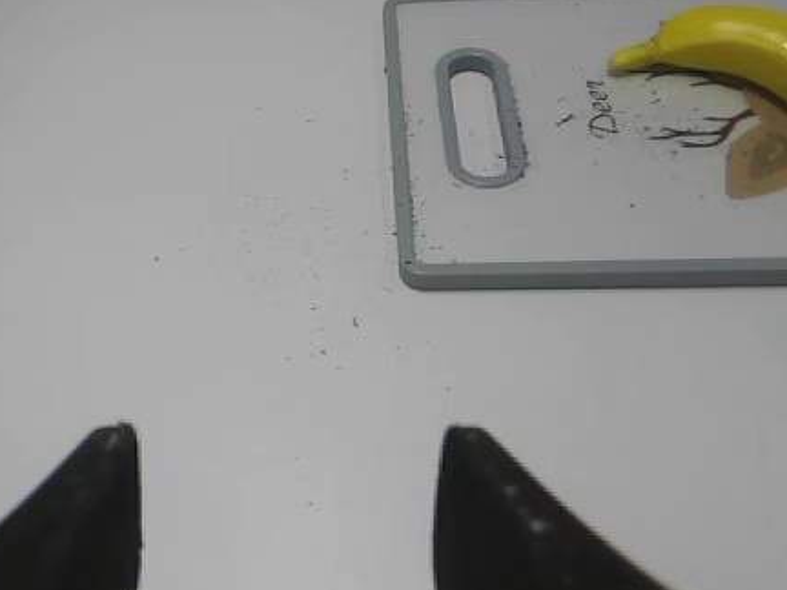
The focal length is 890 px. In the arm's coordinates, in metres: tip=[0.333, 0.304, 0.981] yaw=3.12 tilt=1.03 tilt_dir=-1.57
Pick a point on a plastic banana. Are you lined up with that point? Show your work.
Plastic banana: at (762, 46)
Spot straight below the gripper: below the picture
Gap right in the picture ≈ 0.236 m
Gap up in the picture ≈ 0.319 m
Picture right, in the arm's axes = (cos(yaw), sin(yaw)) = (cos(3.12), sin(3.12)) = (-1.000, 0.022)
Picture up, in the arm's axes = (-sin(yaw), cos(yaw)) = (-0.022, -1.000)
Move = gap right × picture right + gap up × picture up = 0.236 × (-1.000, 0.022) + 0.319 × (-0.022, -1.000) = (-0.243, -0.314) m
New position = tip + move = (0.333, 0.304) + (-0.243, -0.314) = (0.090, -0.010) m
Length of the move = √((-0.243)² + (-0.314)²) = 0.397 m
Lined up (within 0.02 m)? 0.397 ≥ 0.02, so no
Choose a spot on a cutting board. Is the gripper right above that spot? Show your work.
Cutting board: at (600, 190)
Spot straight below the gripper: below the picture
Gap right in the picture ≈ 0.149 m
Gap up in the picture ≈ 0.250 m
Picture right, in the arm's axes = (cos(yaw), sin(yaw)) = (cos(3.12), sin(3.12)) = (-1.000, 0.022)
Picture up, in the arm's axes = (-sin(yaw), cos(yaw)) = (-0.022, -1.000)
Move = gap right × picture right + gap up × picture up = 0.149 × (-1.000, 0.022) + 0.250 × (-0.022, -1.000) = (-0.154, -0.247) m
New position = tip + move = (0.333, 0.304) + (-0.154, -0.247) = (0.179, 0.057) m
Length of the move = √((-0.154)² + (-0.247)²) = 0.291 m
Lined up (within 0.02 m)? 0.291 ≥ 0.02, so no
